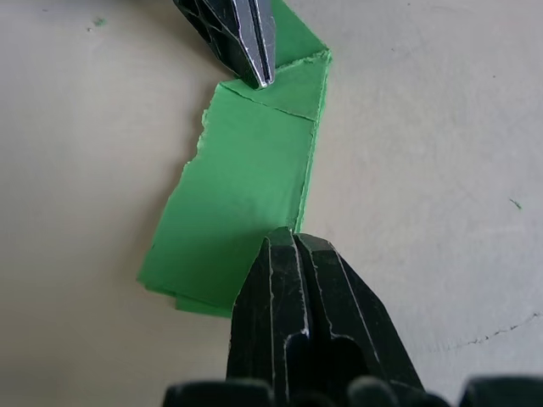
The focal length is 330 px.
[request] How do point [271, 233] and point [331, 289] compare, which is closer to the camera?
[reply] point [331, 289]
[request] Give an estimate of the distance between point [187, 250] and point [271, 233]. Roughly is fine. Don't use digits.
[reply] three centimetres
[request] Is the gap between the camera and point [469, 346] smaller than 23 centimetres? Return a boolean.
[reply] true
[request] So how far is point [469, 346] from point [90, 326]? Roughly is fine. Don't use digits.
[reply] eleven centimetres
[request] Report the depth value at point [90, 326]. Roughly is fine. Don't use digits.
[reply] nine centimetres
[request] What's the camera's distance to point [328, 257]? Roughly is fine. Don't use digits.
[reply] eight centimetres
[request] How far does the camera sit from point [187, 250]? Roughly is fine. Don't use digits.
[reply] ten centimetres
